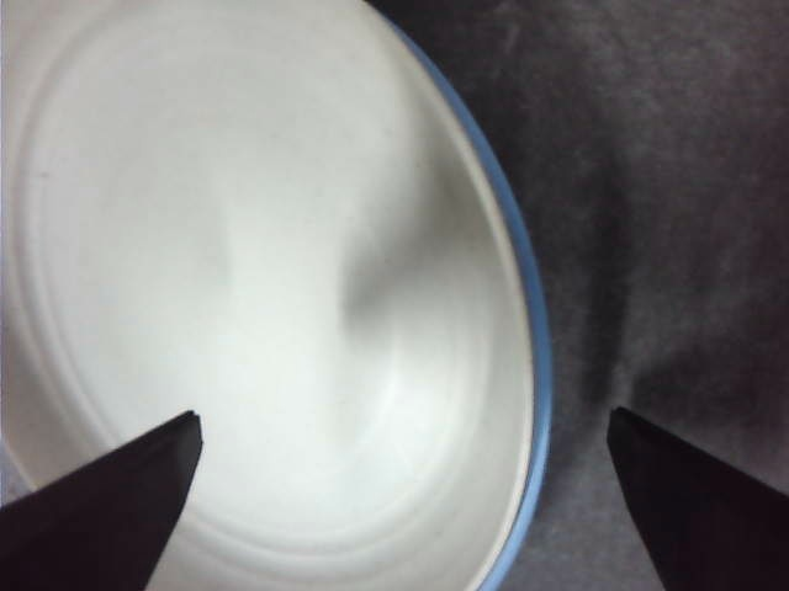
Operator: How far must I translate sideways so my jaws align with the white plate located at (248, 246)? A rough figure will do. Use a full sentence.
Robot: For the fingers to line up with the white plate located at (248, 246), the hand should shift 5 cm left.
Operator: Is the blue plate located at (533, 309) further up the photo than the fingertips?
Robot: Yes.
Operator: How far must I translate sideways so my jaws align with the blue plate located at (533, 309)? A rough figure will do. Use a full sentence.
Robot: For the fingers to line up with the blue plate located at (533, 309), the hand should shift 3 cm right.
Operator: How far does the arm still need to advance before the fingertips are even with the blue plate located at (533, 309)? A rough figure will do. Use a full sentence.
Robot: Depth-wise, along the approach, the blue plate located at (533, 309) lies in front of the fingers by 1 cm.
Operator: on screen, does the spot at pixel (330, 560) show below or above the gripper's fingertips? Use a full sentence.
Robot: In the image, the spot at pixel (330, 560) is below the gripper's fingertips.
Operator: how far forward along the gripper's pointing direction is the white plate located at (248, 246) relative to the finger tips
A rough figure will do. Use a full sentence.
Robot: Along the tool axis, the white plate located at (248, 246) sits beyond the tool tip by 6 cm.
